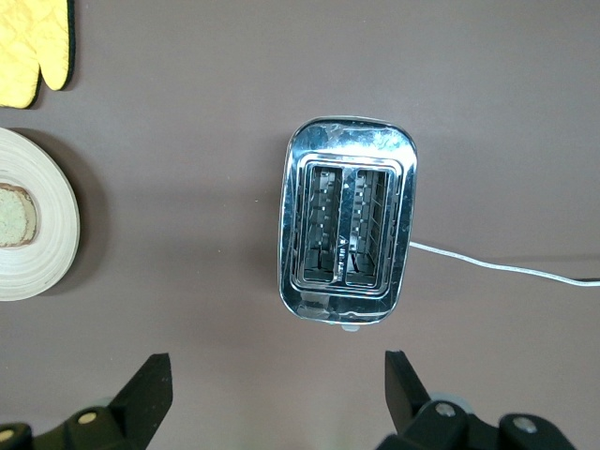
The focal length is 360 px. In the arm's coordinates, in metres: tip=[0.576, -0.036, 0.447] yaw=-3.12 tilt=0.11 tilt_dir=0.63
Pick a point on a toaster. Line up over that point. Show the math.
Toaster: pixel (347, 233)
Spot straight below the gripper: (314, 222)
Offset right in the picture ≈ 0.043 m
Offset up in the picture ≈ 0.003 m
Picture right, in the arm's axes = (cos(yaw), sin(yaw)) = (cos(-3.12), sin(-3.12)) = (-1.000, -0.022)
Picture up, in the arm's axes = (-sin(yaw), cos(yaw)) = (0.022, -1.000)
Move = offset right × picture right + offset up × picture up = 0.043 × (-1.000, -0.022) + 0.003 × (0.022, -1.000) = (-0.043, -0.004) m
Goal = tip + move = (0.576, -0.036) + (-0.043, -0.004) = (0.533, -0.040) m
Length of the move = √((-0.043)² + (-0.004)²) = 0.043 m
Already lined up (within 0.02 m)? 0.043 ≥ 0.02, so no
